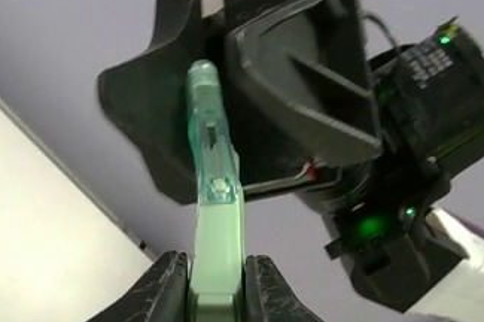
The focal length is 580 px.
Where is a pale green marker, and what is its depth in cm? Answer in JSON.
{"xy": [221, 207], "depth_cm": 15.6}
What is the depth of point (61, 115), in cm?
69.1
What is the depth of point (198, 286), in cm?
13.5
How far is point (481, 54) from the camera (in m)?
0.29
